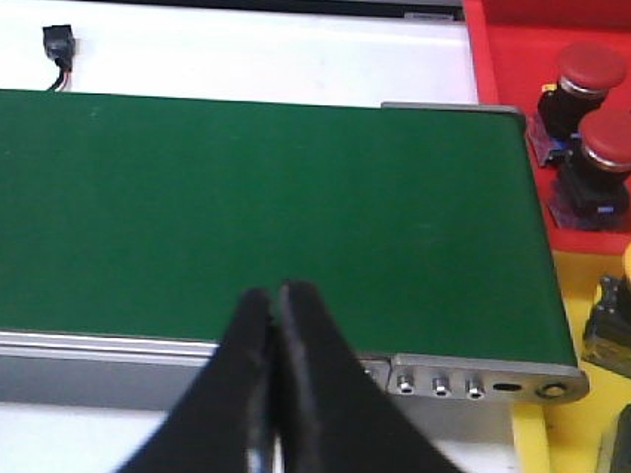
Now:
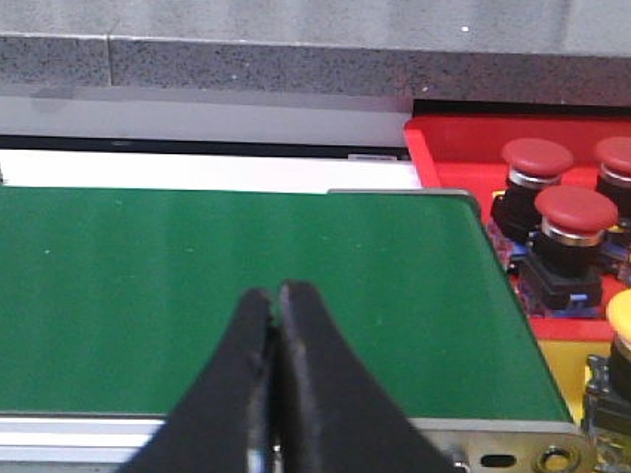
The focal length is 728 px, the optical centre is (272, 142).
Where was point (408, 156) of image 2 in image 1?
[464, 20]
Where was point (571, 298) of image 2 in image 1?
[598, 210]
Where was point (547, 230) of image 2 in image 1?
[585, 152]
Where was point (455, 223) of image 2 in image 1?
[498, 144]
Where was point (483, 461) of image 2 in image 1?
[495, 387]
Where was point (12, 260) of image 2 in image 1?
[102, 176]
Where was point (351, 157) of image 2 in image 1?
[407, 17]
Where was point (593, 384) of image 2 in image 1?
[601, 305]
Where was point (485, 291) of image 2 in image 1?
[517, 224]
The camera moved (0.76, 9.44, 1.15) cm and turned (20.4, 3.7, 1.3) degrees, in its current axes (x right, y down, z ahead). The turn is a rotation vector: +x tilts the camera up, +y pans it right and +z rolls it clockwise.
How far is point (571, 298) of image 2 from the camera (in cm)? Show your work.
Same point in image 1: (598, 210)
Lens distortion: small
Corrected for the turn = (598, 210) rotated by (-20.4, -3.7, -1.3) degrees = (577, 479)
Parallax in y = 479 - 298 = 181 px
Pixels from centre = 479 - 142 = 337 px
Depth = (focal length × move down - pixels from centre × move ahead) / parallax = (728 × 9.44 - 337 × 1.15) / 181 = (6872.32 - 387.55) / 181 = 6484.77 / 181 = 35.8 cm
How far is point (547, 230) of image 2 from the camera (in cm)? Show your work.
Same point in image 1: (585, 152)
Lens distortion: small
Corrected for the turn = (585, 152) rotated by (-20.4, -3.7, -1.3) degrees = (553, 413)
Parallax in y = 413 - 230 = 183 px
Pixels from centre = 413 - 142 = 271 px
Depth = (focal length × move down - pixels from centre × move ahead) / parallax = (728 × 9.44 - 271 × 1.15) / 183 = (6872.32 - 311.65) / 183 = 6560.67 / 183 = 35.9 cm
